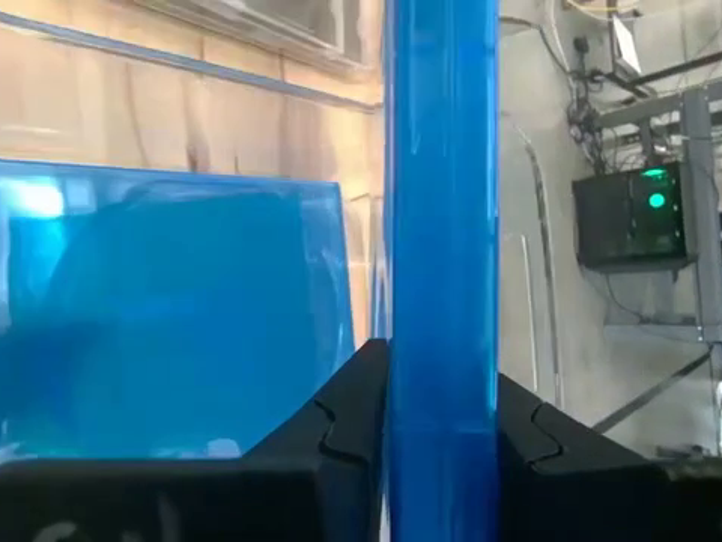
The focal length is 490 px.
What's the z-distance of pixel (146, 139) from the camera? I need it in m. ~0.205m
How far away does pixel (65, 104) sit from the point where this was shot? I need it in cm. ~18.4cm
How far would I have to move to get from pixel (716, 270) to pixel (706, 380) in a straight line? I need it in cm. ~204.4cm
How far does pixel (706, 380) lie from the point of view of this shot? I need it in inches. ~148.1in
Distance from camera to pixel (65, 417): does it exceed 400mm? no
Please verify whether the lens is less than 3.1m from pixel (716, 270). yes
